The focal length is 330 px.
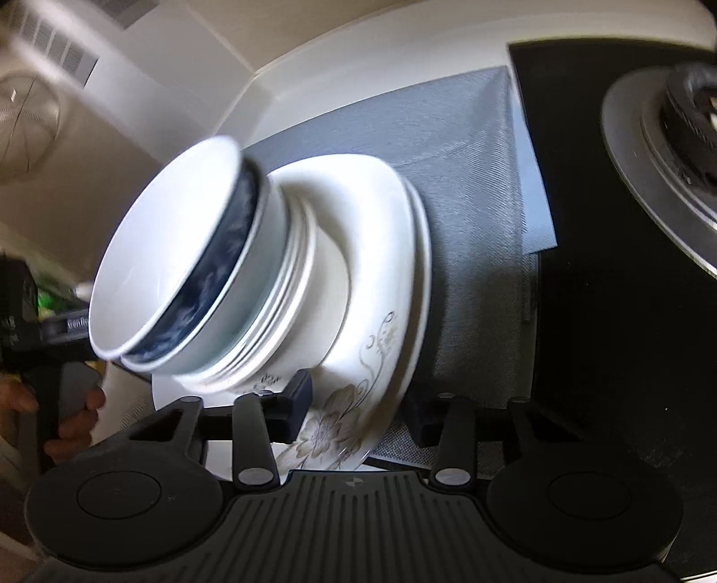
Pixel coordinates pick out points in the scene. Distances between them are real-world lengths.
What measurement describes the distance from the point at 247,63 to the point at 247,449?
542 mm

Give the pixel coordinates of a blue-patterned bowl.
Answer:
[224, 251]

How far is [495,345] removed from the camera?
0.483ft

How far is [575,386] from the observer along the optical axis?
0.122 metres

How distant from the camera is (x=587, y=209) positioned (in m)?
0.145

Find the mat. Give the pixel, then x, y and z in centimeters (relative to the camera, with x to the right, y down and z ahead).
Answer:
[471,180], at (6.7, -7.6, 18.8)

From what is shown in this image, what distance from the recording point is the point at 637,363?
0.109m

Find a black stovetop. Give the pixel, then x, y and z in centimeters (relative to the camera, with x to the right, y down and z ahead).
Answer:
(605, 337), at (11.0, 1.5, 12.1)

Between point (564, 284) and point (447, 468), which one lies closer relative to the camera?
point (447, 468)

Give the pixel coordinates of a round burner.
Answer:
[650,148]

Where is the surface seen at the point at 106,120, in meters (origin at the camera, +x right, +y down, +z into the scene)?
(-0.388, -0.280, 0.342)

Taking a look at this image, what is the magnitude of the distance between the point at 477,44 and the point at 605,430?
348 mm

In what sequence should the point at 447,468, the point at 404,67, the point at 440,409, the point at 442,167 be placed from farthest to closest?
the point at 404,67 → the point at 442,167 → the point at 440,409 → the point at 447,468

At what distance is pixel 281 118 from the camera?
38.0 centimetres

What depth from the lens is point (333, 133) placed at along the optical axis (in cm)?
28.5

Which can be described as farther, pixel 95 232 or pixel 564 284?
pixel 95 232

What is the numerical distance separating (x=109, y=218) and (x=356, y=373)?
0.472 m

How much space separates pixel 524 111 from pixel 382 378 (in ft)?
0.681

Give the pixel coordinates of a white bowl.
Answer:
(166, 233)

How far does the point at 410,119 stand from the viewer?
238mm

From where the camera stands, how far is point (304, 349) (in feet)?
0.427

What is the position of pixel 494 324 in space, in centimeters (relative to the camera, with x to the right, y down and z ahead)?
(6.3, 1.0, 15.1)
